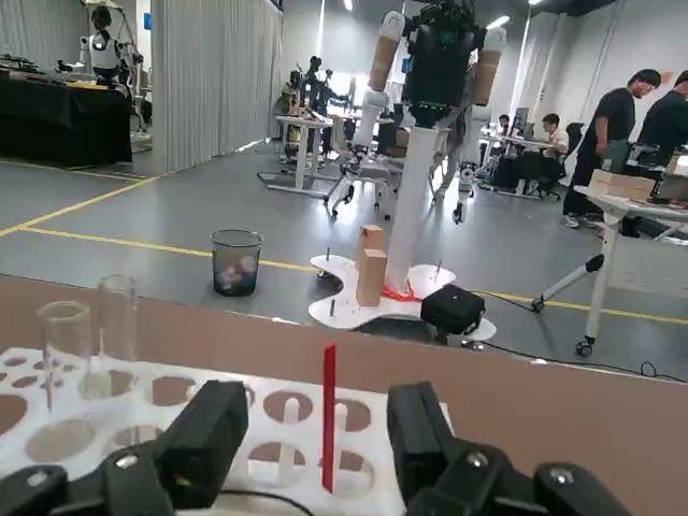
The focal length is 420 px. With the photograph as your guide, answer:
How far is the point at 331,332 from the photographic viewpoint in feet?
1.455

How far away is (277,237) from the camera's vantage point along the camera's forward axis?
9.996ft

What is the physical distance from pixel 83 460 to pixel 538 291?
290.5 cm

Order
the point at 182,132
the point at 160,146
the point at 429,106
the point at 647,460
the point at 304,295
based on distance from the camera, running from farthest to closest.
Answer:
the point at 182,132
the point at 160,146
the point at 304,295
the point at 429,106
the point at 647,460

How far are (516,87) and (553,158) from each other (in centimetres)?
154.1

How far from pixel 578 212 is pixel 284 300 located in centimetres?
430.8

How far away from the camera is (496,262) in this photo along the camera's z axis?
3.167m

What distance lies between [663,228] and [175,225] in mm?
4804

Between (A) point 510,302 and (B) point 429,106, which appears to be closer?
(B) point 429,106

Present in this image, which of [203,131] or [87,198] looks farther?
[203,131]

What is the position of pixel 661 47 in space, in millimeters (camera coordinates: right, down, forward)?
(4133, -2825, 5437)

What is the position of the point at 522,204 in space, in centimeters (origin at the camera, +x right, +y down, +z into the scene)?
(239.8, -78.8, 566.2)

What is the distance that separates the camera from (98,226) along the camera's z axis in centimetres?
275.2

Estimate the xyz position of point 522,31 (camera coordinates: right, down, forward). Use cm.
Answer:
(276.0, -363.0, 648.1)

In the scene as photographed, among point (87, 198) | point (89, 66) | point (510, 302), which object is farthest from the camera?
point (89, 66)

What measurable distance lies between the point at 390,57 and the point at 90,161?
3679 millimetres

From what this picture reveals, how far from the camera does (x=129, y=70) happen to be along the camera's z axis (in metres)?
5.158

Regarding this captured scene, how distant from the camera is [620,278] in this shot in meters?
1.993

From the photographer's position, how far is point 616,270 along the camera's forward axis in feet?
6.498

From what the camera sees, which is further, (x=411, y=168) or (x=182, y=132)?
(x=182, y=132)

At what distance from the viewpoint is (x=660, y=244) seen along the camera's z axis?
1.936m

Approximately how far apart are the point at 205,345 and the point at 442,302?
1.522 metres

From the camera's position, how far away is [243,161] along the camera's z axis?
18.968 feet
